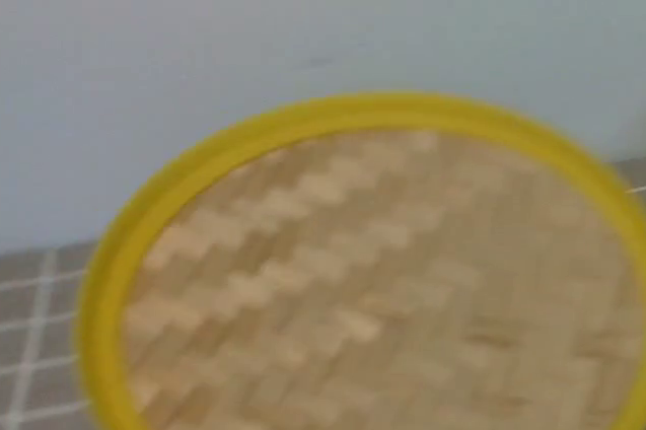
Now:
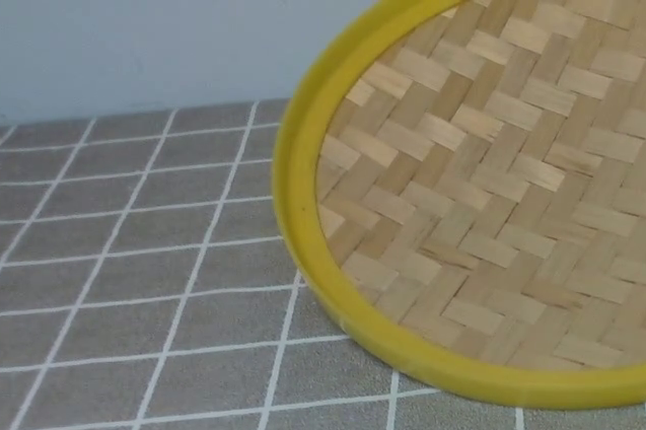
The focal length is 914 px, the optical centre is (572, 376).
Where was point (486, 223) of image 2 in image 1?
[305, 380]
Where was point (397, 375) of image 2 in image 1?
out of view
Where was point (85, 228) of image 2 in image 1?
out of view
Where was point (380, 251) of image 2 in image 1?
[202, 419]
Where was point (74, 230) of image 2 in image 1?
out of view
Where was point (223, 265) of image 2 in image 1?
out of view
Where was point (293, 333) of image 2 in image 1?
out of view
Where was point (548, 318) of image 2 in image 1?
out of view
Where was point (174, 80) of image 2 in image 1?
out of view
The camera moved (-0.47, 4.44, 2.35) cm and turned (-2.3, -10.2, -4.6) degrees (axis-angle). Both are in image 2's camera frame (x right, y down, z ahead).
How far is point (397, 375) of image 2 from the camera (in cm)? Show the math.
Same point in image 1: out of view, so can't triangulate
Depth ~ 34.8 cm
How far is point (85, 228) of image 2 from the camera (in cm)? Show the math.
Same point in image 1: out of view, so can't triangulate
Depth ~ 43.7 cm
